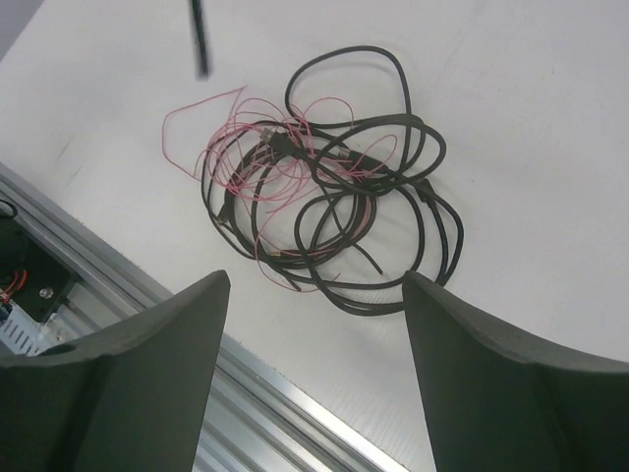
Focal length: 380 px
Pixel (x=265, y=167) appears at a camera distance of 16.8 inches.
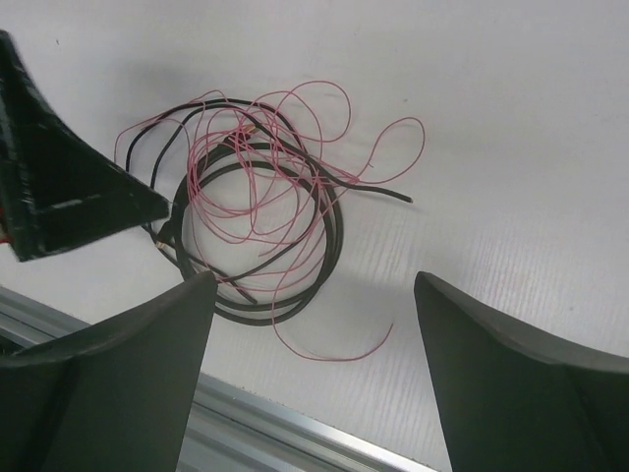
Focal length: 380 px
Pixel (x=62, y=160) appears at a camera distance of 7.3 inches.
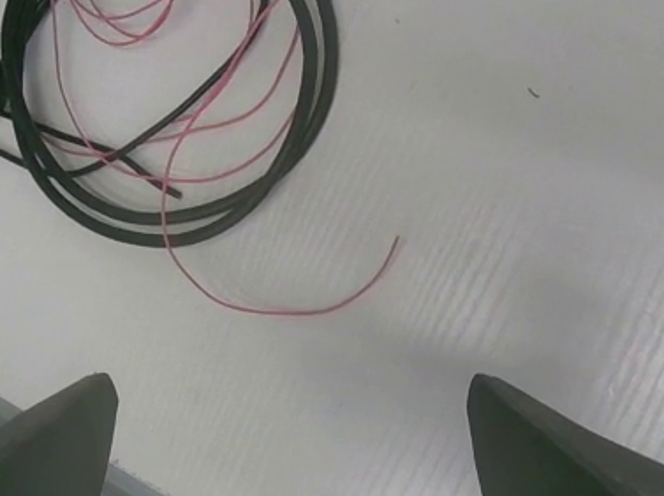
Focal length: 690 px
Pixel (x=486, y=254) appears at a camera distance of 10.0 inches.
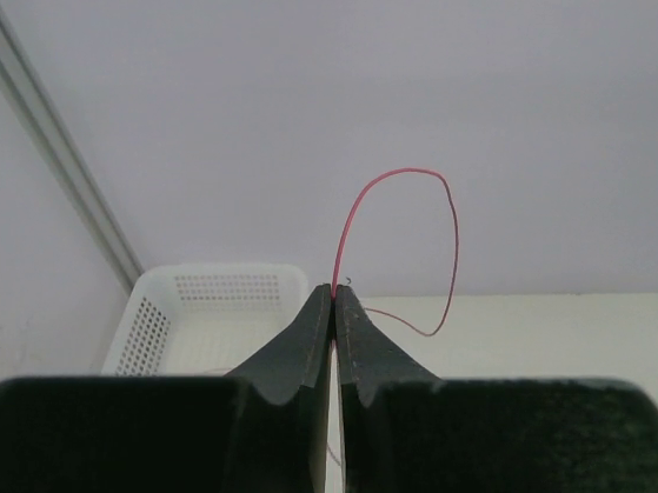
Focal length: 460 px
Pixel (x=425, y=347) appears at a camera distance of 29.0 inches.
